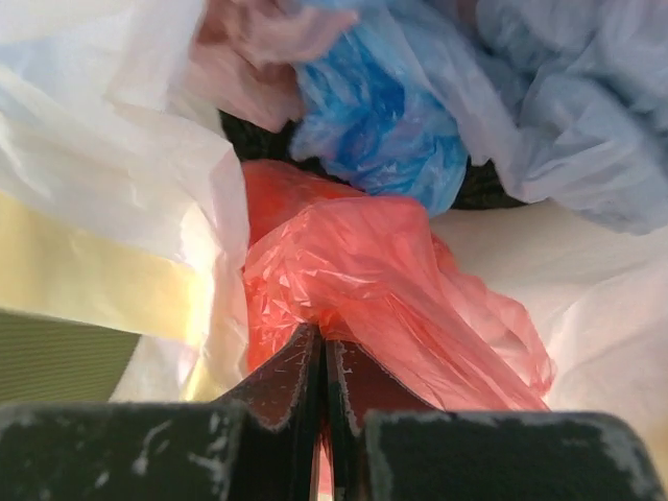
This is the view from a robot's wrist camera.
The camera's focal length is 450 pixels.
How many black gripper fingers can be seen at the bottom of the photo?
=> There are two black gripper fingers at the bottom of the photo.
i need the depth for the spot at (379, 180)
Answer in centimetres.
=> ~22.2 cm
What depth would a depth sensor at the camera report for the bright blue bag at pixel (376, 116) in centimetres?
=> ~20.1 cm
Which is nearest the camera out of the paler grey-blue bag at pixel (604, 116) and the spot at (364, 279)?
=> the spot at (364, 279)
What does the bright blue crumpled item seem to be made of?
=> It seems to be made of thin plastic film.
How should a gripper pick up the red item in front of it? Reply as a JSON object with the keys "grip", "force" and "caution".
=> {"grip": "pinch a gathered fold between the fingers", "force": "gentle but firm enough that it does not slip", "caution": "lift slowly, as the thin material could tear or catch on the things around it"}
